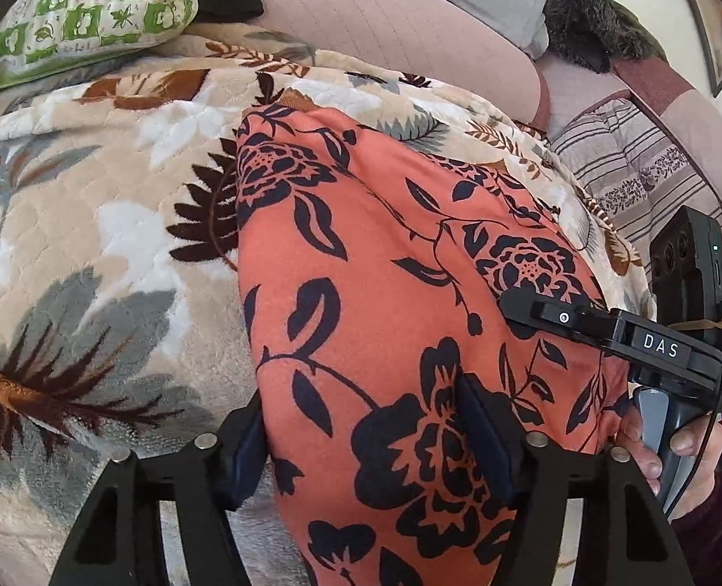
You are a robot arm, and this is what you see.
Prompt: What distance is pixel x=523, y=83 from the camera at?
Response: Maybe 19.3 in.

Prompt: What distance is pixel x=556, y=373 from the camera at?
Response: Maybe 5.6 in.

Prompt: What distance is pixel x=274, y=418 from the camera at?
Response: Maybe 3.5 in.

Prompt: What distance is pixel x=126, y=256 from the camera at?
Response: Maybe 5.0 in.

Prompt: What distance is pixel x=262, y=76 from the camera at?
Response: Maybe 9.1 in.

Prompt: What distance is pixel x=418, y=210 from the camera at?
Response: Maybe 7.1 in.

